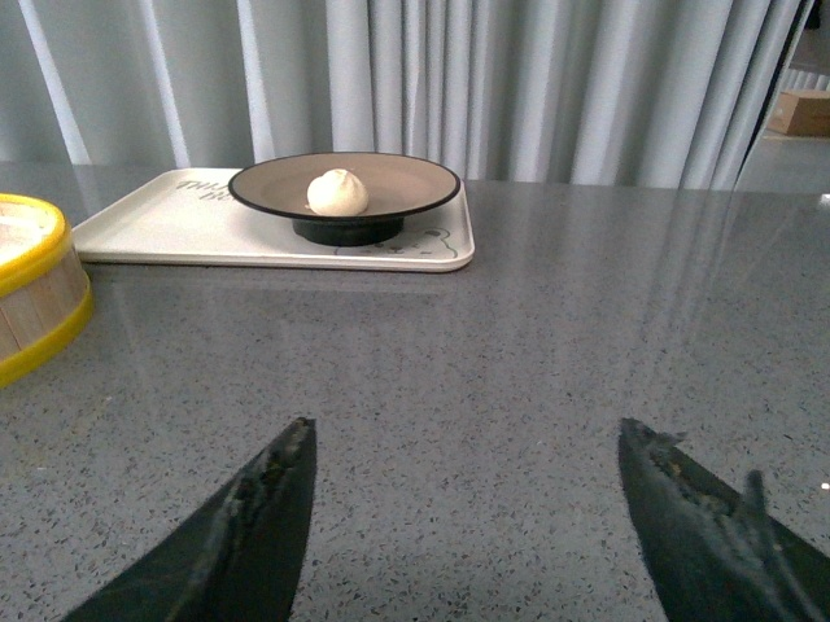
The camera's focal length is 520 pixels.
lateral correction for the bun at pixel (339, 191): left
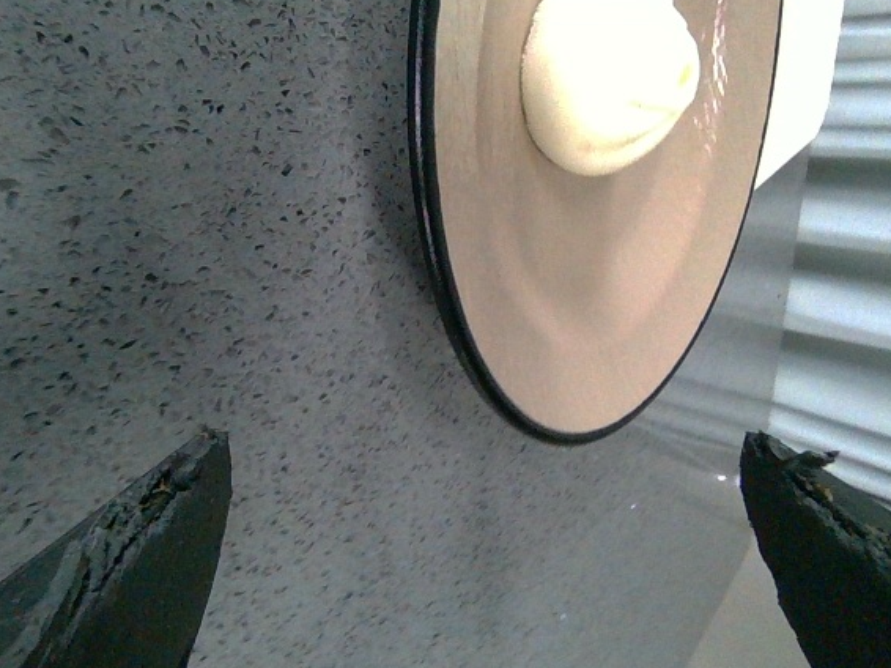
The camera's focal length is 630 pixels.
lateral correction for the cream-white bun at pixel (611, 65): right
